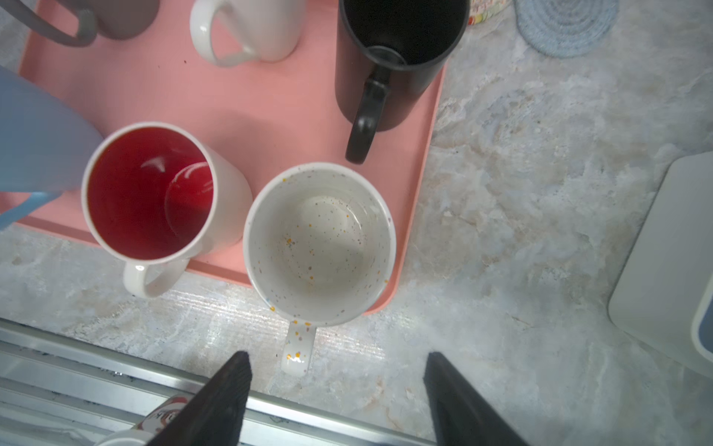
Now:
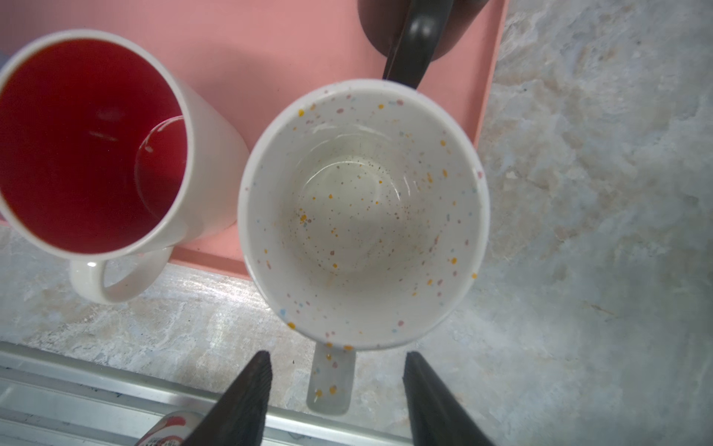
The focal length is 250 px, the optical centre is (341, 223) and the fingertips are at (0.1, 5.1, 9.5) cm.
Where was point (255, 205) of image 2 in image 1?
[254, 233]
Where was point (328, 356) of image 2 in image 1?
[296, 333]
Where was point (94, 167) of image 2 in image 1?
[140, 199]
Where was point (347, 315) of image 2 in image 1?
[311, 307]
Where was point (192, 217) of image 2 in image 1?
[206, 238]
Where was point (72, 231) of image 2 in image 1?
[129, 243]
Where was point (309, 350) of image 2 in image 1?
[289, 345]
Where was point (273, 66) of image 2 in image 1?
[271, 129]
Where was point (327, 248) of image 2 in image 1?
[306, 264]
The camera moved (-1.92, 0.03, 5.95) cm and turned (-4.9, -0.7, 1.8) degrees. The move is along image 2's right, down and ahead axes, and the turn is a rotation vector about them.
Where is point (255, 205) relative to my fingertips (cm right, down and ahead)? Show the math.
In image 1: (254, 233)
Lens distortion: small
With the camera's turn undone = (254, 233) rotated by (4.9, 0.7, -1.8) degrees = (257, 214)
Disparity in y = 214 - 205 = 9 px, too small to triangulate
Depth ~ 9.6 cm
Right of the camera = (x - centre x) * depth / focal length = (255 - 341) * 9.6 / 250 = -3.3 cm
Down from the camera = (y - centre y) * depth / focal length = (205 - 223) * 9.6 / 250 = -0.7 cm
From the fingertips = (right, down, depth) - fingertips = (-3.3, -0.7, 9.6) - (0.1, 5.1, 9.5) = (-3.4, -5.8, 0.1) cm
Would the fingertips close on that exact spot? no
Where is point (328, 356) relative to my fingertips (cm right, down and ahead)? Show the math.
In image 1: (296, 333)
Lens distortion: small
With the camera's turn undone = (296, 333) rotated by (4.9, 0.7, -1.8) degrees = (304, 309)
Disparity in y = 309 - 356 = -47 px
Pixels from centre = 309 - 223 = 86 px
Depth = (focal length * move down - pixels from centre * move ahead) / disparity = (250 * 0.03 - 86 * 5.95) / (-47) = (7.5 - 511.7) / (-47) = -504.2 / (-47) = 10.7 cm
Right of the camera ~ -0.5 cm
Down from the camera ~ 5.3 cm
From the fingertips = (right, down, depth) - fingertips = (-0.5, 5.3, 10.7) - (0.1, 5.1, 9.5) = (-0.6, 0.2, 1.2) cm
Would the fingertips close on that exact spot? maybe
